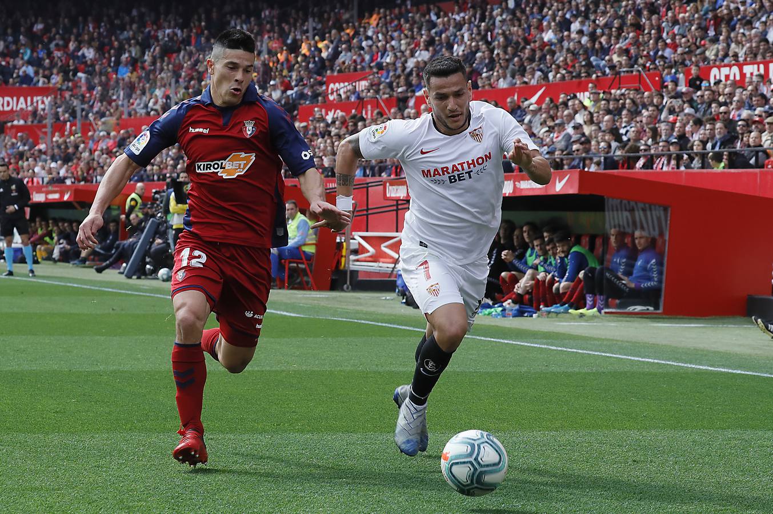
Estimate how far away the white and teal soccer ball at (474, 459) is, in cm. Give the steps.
Endpoints: (440, 463), (508, 463)
True span ≈ 29.1 cm
Span in pixels = 508 - 440 = 68 px
Focal length ≈ 980 px
Depth = focal length · true span / span in pixels = 980 · 29.1 / 68 = 419.4 cm
